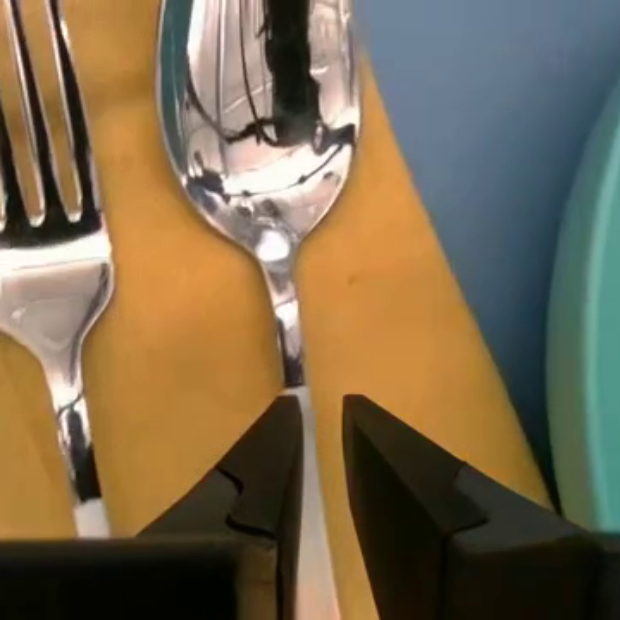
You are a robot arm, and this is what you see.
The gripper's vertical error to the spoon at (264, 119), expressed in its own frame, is 5.4 centimetres up.
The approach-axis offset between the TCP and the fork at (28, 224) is 0.8 centimetres.
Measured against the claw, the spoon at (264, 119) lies left.
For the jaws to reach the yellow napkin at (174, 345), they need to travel 2.8 centimetres left, 1.1 centimetres up and 0.8 centimetres forward.
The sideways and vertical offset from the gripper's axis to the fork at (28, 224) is 5.5 centimetres left and 3.6 centimetres up.
